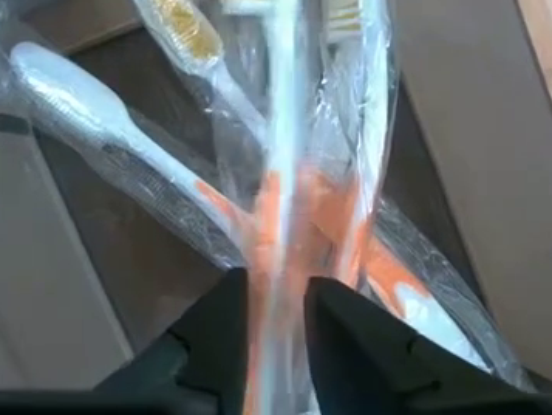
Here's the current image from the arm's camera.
The surface at (101, 245) has a depth from the camera of 16.1 cm.
The depth at the surface at (319, 282) is 9.7 cm.
The image puts the surface at (240, 313) at a depth of 8.3 cm.
The surface at (365, 24) appears at a camera distance of 13.7 cm.
